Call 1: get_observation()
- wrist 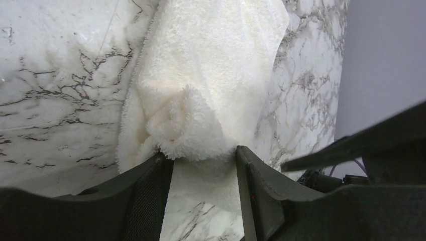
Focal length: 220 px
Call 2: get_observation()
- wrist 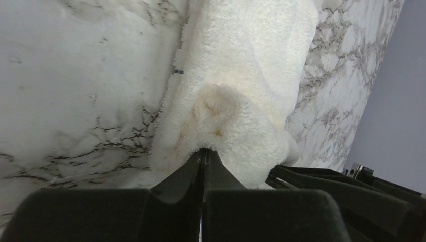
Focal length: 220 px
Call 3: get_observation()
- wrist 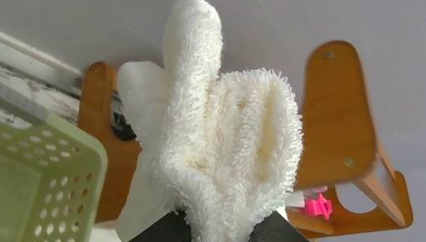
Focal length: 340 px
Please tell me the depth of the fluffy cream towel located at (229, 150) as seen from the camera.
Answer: 4.2 inches
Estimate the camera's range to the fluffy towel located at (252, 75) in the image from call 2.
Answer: 6.3 inches
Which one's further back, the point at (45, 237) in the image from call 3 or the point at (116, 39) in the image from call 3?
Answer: the point at (116, 39) in the image from call 3
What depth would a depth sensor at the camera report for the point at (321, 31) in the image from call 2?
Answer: 10.5 inches
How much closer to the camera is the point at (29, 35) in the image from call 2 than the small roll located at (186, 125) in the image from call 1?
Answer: 1.7 inches
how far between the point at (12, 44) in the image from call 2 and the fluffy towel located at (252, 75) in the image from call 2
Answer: 5.1 inches
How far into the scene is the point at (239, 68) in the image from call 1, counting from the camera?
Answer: 8.0 inches
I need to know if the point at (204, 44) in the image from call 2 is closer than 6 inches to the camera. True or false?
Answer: true
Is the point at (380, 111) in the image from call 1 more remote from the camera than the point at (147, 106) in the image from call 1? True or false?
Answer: true
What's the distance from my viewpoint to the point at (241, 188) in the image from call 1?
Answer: 4.8 inches
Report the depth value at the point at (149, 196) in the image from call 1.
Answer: 3.6 inches
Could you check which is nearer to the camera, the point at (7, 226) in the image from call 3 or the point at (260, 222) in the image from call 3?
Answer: the point at (260, 222) in the image from call 3
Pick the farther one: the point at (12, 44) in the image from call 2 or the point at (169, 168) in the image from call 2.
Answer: the point at (169, 168) in the image from call 2
